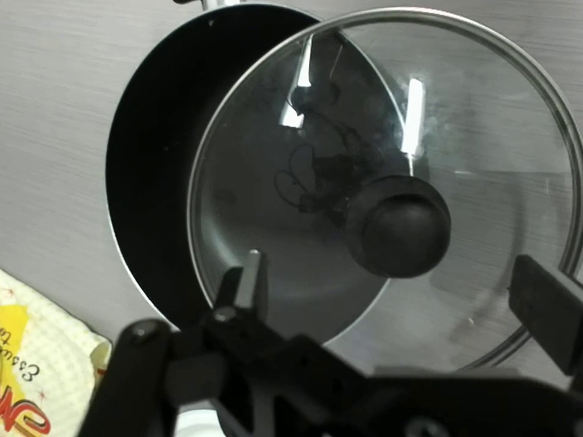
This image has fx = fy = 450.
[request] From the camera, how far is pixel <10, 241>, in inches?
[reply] 24in.
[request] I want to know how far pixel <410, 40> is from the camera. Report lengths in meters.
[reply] 0.25m.
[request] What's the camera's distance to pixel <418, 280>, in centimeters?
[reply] 36cm.
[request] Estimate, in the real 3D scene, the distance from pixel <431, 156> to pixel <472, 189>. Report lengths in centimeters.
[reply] 4cm.
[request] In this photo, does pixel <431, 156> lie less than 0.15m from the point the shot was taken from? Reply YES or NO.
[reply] NO.
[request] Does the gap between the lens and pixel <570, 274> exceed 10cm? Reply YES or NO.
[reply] YES.
